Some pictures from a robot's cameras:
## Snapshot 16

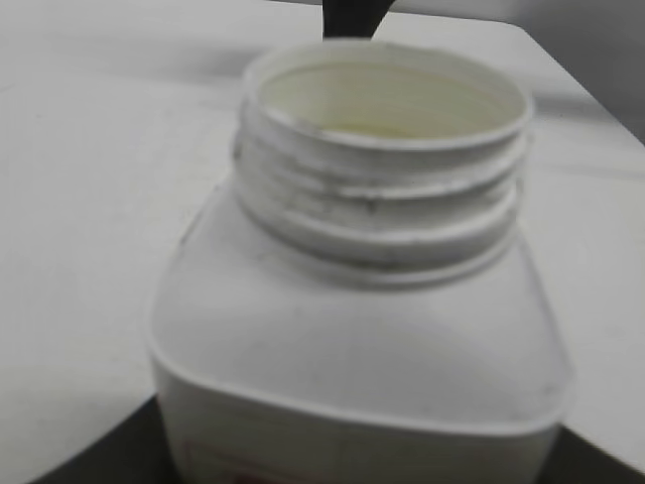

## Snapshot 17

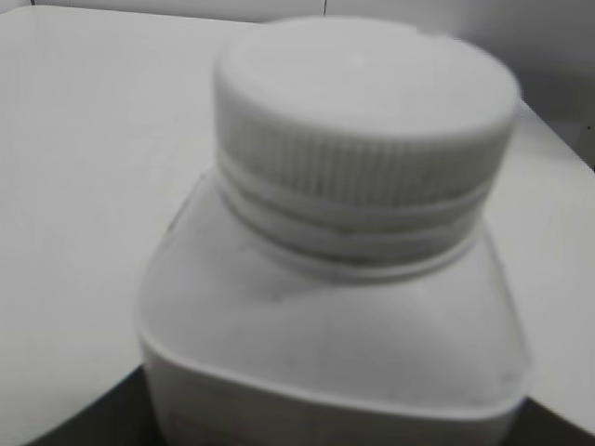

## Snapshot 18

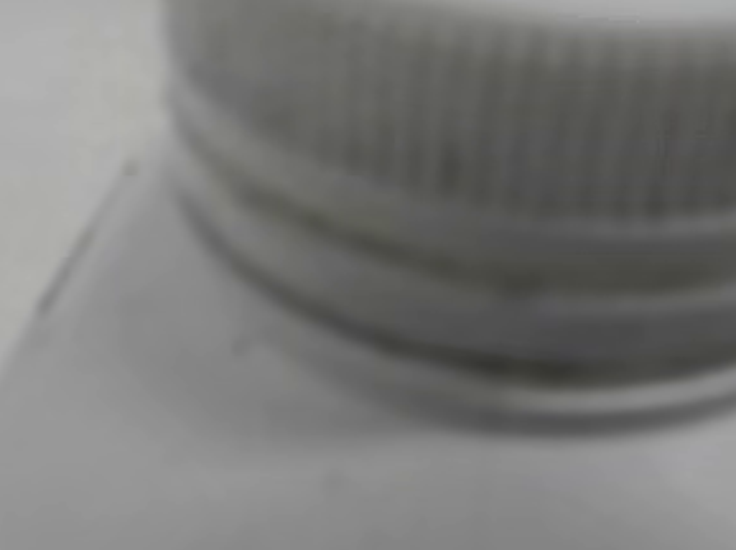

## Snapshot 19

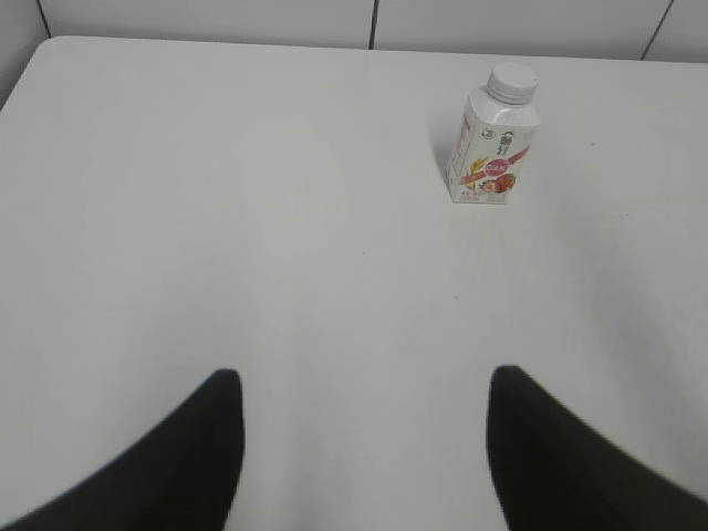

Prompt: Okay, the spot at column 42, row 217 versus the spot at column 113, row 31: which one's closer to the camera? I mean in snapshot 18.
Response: The spot at column 42, row 217

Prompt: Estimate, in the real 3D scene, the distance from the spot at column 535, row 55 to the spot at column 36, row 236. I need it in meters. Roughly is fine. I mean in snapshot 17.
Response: 0.59 m

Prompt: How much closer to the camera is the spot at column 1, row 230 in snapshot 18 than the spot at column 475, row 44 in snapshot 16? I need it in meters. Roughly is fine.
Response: 0.24 m

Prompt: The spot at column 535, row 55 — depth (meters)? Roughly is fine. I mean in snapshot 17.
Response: 0.58 m

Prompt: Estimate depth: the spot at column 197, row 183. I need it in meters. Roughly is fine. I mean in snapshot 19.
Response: 0.47 m

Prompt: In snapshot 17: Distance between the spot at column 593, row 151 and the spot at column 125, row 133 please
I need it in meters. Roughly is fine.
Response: 0.63 m

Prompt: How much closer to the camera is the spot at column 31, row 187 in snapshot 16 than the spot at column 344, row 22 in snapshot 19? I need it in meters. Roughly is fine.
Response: 0.40 m

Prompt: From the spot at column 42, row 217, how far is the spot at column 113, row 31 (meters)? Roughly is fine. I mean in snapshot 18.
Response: 0.08 m

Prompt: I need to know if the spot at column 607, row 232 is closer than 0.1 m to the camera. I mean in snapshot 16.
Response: No

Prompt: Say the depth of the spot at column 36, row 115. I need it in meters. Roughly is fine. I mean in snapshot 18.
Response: 0.27 m

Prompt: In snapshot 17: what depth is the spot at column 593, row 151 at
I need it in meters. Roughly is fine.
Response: 0.65 m

